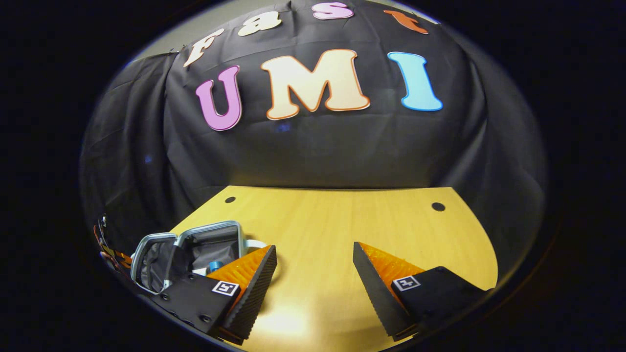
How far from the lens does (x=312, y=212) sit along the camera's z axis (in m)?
0.50

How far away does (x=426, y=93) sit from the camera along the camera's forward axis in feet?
1.16

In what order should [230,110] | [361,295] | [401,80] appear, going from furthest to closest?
1. [230,110]
2. [401,80]
3. [361,295]

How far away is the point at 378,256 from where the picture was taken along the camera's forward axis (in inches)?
4.36

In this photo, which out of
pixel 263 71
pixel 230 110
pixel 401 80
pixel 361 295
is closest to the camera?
pixel 361 295

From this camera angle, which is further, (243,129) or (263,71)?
(243,129)

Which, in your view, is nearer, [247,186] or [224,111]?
[224,111]

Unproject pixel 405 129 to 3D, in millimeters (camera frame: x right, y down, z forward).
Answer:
(320, -200, 439)

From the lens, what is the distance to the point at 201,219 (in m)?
0.50

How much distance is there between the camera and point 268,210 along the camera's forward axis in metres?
0.53

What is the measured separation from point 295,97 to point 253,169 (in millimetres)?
371

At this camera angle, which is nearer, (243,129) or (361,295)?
(361,295)

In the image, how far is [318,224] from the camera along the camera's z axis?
44.5 cm

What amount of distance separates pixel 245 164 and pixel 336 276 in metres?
0.58

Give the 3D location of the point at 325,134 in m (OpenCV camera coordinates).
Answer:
(0.046, -0.180, 0.503)

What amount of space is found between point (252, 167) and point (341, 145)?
37.9cm

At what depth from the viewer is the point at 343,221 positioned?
1.448 feet

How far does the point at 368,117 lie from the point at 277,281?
1.920 feet

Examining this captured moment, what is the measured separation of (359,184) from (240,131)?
0.52m

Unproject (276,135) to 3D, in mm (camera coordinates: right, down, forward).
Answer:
(-130, -188, 534)

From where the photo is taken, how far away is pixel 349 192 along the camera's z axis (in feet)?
1.90

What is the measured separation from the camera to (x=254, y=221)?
1.573ft

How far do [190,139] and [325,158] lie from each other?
71.8cm
